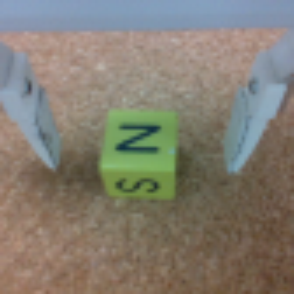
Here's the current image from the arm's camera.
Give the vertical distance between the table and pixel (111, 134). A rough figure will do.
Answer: 3 cm
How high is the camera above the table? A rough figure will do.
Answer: 18 cm
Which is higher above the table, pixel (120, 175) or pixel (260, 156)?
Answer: pixel (120, 175)
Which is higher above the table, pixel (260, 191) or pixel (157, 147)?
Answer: pixel (157, 147)
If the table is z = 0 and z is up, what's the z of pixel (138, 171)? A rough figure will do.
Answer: 3 cm
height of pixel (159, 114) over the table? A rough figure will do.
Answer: 3 cm
